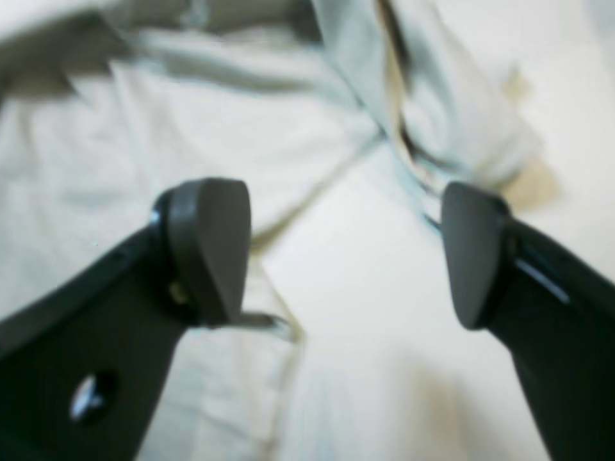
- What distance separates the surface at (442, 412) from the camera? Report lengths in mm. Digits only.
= 199
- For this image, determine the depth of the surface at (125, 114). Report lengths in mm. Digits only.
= 266
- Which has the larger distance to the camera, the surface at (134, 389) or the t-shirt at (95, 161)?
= t-shirt at (95, 161)
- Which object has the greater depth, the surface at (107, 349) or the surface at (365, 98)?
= surface at (365, 98)
